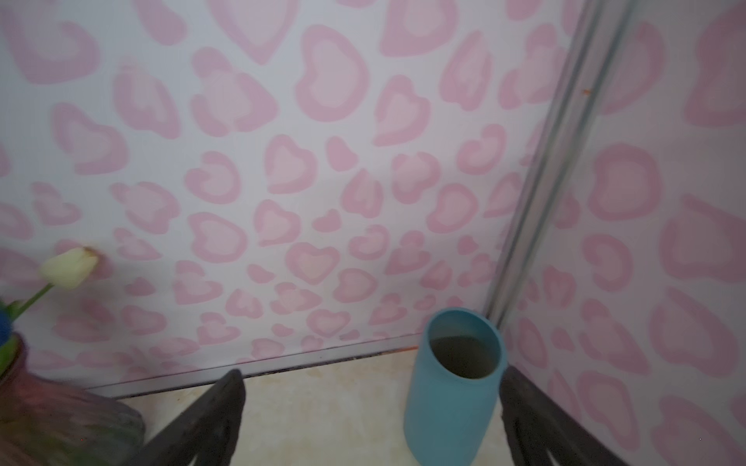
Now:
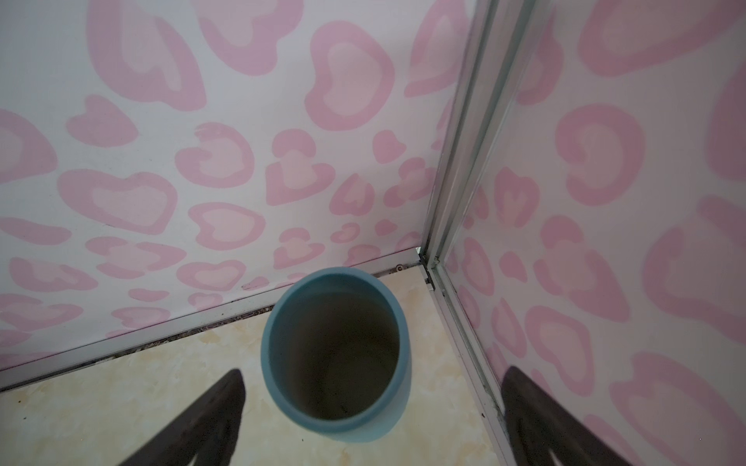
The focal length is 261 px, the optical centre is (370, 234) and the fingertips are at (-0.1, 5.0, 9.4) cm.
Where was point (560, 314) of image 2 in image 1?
[603, 375]
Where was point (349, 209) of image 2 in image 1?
[432, 284]
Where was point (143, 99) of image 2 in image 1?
[352, 212]
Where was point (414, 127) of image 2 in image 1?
[485, 234]
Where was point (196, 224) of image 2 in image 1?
[338, 281]
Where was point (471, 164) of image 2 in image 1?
[524, 262]
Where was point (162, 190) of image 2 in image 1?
[332, 258]
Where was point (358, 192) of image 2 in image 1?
[441, 272]
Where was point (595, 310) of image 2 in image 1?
[627, 368]
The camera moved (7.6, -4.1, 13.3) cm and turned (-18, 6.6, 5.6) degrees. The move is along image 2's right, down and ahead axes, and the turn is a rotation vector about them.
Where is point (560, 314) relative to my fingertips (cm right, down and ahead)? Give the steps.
Match in image 1: (603, 375)
Lens distortion: small, but non-square pixels can throw off triangulation
Depth ≈ 22.3 cm
Right of the camera ≈ 16.3 cm
Down from the camera ≈ 6.4 cm
Offset = (right, down, depth) − fingertips = (16.3, 6.4, 22.3) − (-0.1, 5.0, 9.4) = (16.4, 1.4, 12.9) cm
If I closed now, would that point be between the fingertips? no
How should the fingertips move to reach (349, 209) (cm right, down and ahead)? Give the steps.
Match in image 1: (432, 284)
Lens distortion: small
Corrected for the turn = (432, 284) rotated by (18, -6.6, -5.6) degrees = (401, 196)
Shift in x = 401 − 349 = 52 px
Pixels from centre = 401 − 370 = 31 px
Depth = (focal length × move right − pixels from centre × move ahead) / shift = (261 × 7.6 − 31 × 13.3) / 52 = (1983.6 − 412.3) / 52 = 1571.3 / 52 = 30.2 cm
Right of the camera ≈ -2.5 cm
Down from the camera ≈ -2.6 cm
Offset = (right, down, depth) − fingertips = (-2.5, -2.6, 30.2) − (-0.1, 5.0, 9.4) = (-2.4, -7.6, 20.8) cm
If I closed now, would that point be between the fingertips? no
